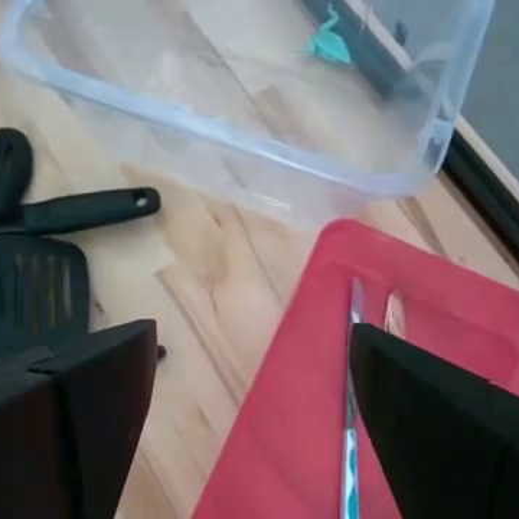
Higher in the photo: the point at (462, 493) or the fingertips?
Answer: the fingertips
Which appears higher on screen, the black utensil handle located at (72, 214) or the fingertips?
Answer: the black utensil handle located at (72, 214)
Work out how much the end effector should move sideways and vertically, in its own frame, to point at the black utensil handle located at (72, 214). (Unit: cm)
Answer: 11.8 cm left; 3.7 cm down
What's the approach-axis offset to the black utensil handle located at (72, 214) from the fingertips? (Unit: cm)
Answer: 26.0 cm
